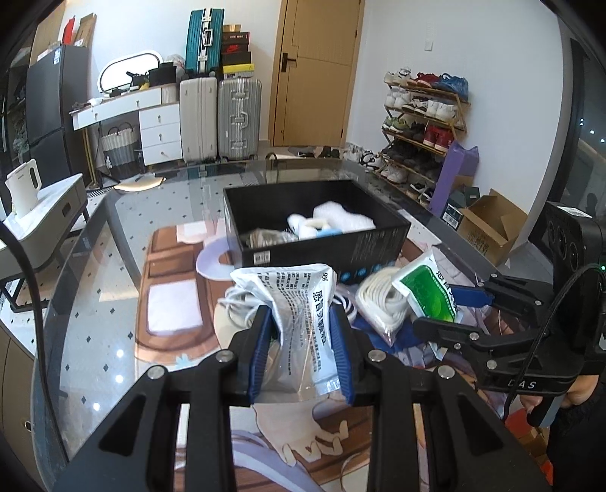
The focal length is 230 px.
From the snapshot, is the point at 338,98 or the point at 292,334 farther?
the point at 338,98

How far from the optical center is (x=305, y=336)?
120 mm

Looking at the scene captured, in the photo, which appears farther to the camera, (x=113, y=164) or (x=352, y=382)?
(x=113, y=164)

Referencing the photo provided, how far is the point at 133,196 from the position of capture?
0.392m

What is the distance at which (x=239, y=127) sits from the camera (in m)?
1.609

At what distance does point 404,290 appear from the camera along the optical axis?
6.19 inches

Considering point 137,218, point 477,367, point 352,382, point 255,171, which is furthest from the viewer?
point 255,171

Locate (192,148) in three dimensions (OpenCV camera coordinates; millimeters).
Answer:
(-879, -832, 1591)

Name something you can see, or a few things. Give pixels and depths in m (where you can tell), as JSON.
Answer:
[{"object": "black box", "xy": [322, 246], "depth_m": 0.193}, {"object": "white printed packet", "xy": [303, 303], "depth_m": 0.132}, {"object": "bagged white rope coil", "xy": [378, 303]}]

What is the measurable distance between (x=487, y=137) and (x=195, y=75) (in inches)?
84.07

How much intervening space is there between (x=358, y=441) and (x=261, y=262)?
0.156 meters

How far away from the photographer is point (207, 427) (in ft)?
0.146

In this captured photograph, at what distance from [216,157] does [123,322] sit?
6.067ft

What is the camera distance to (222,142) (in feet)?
5.433

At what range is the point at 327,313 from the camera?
12.8 centimetres

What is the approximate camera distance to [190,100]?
1328 millimetres

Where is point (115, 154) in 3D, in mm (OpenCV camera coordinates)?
(-1559, -811, 1348)

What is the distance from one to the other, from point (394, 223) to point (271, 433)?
236 mm
